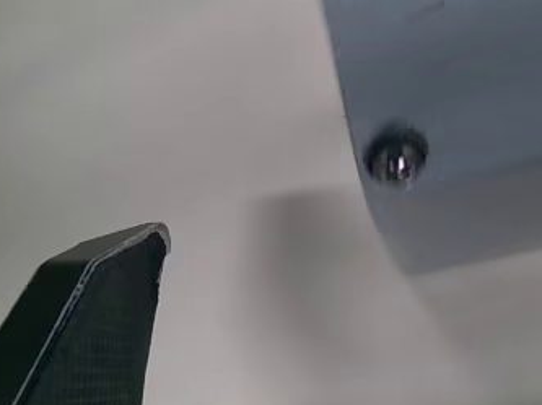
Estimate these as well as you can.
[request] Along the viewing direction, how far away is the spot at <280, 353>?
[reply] 12.8 cm
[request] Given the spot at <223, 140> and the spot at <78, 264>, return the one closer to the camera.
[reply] The spot at <78, 264>
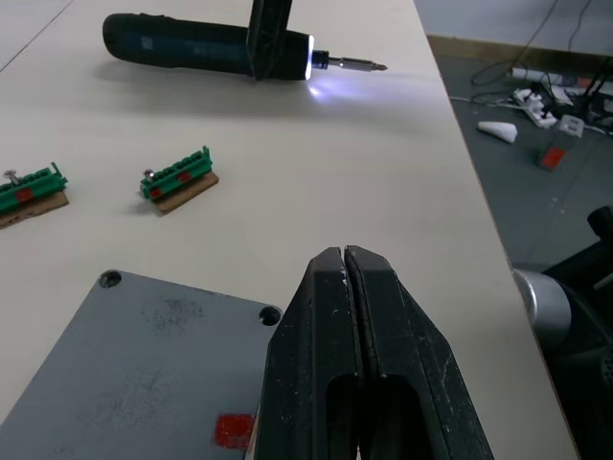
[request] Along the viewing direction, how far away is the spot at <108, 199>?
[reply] 23.8 cm
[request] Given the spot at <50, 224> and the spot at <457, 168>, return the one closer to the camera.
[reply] The spot at <50, 224>
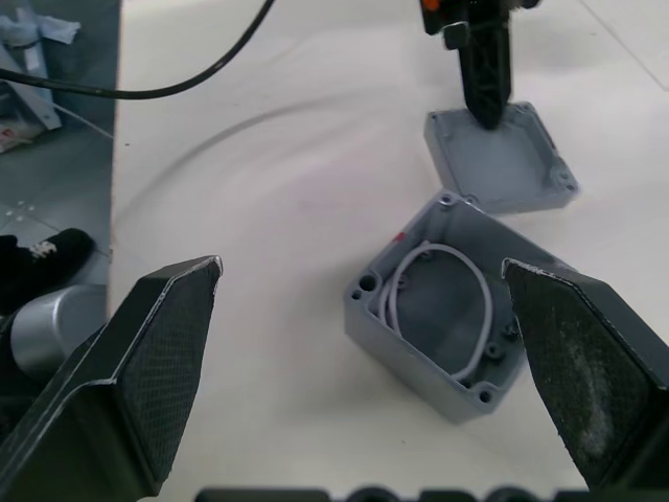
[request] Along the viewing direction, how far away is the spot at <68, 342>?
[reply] 31.4 cm
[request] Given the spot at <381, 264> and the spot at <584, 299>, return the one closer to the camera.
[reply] The spot at <584, 299>
